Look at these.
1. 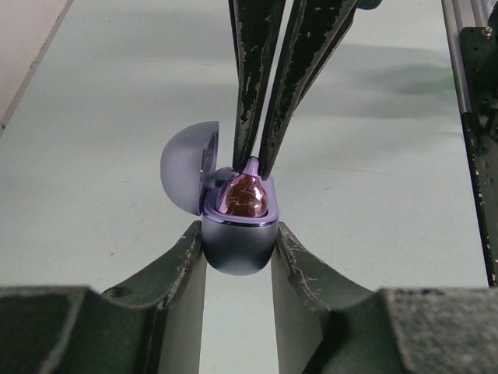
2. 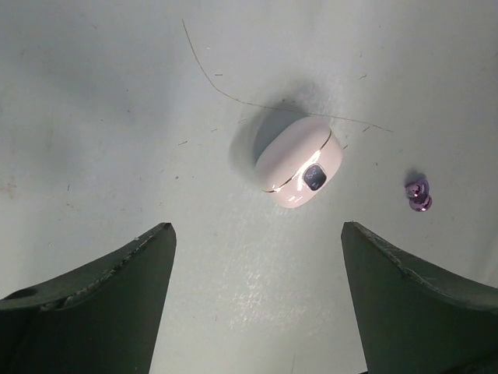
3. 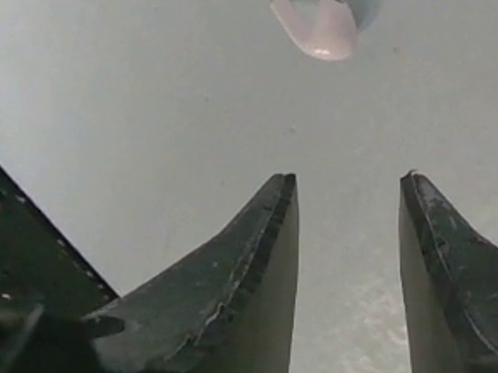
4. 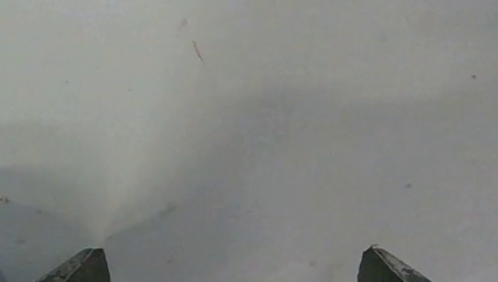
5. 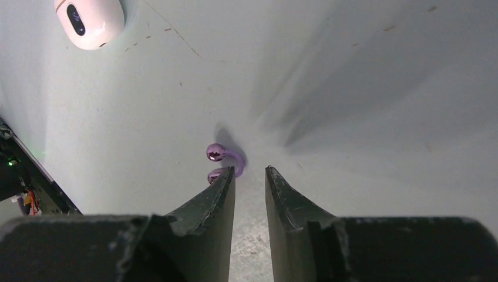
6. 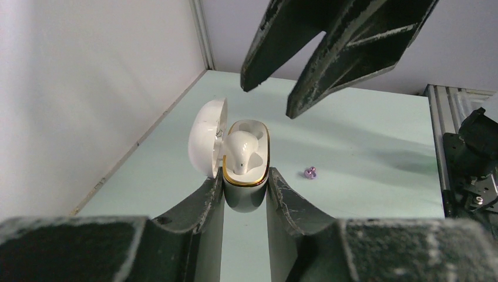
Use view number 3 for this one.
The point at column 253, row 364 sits 8cm from the camera.
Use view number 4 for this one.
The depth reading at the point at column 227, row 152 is 16cm.
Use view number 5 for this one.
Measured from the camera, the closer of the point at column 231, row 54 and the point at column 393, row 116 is the point at column 393, row 116.
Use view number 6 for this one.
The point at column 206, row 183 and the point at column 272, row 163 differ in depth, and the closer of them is the point at column 206, row 183.
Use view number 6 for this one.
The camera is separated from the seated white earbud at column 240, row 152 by 12cm.
